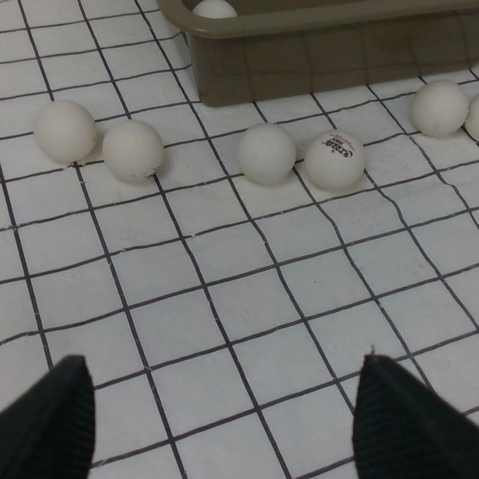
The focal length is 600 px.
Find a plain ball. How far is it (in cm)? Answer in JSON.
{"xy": [64, 125], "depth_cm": 39.2}
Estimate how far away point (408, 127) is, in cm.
46.7
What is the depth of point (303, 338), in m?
0.350
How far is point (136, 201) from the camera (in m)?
0.398
